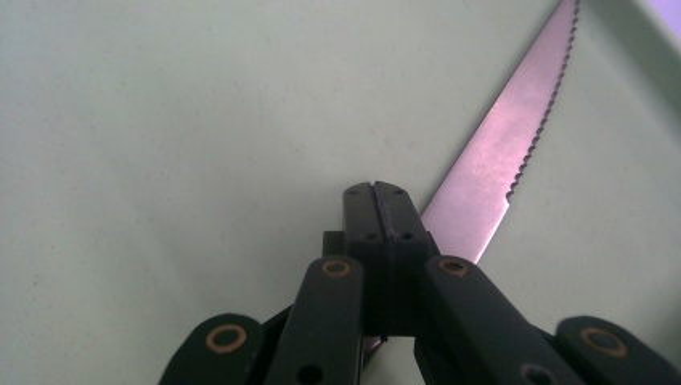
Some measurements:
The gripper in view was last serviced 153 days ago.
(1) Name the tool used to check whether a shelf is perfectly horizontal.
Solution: A spirit level
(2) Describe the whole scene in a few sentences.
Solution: A dark gripper with its fingers closed together reaches in from the bottom of the view. Behind it, a knife blade with a partly serrated edge lies diagonally on a pale, speckled surface. A small patch of purple shows in the top right corner.
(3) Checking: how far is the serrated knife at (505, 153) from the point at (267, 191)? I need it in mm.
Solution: Best guess: 77mm.
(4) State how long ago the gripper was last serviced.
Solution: 153 days ago
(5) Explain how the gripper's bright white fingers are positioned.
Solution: The fingers are black, not white; they're closed together.
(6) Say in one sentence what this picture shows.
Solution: The picture shows a closed gripper in front of a serrated knife lying on a pale surface.
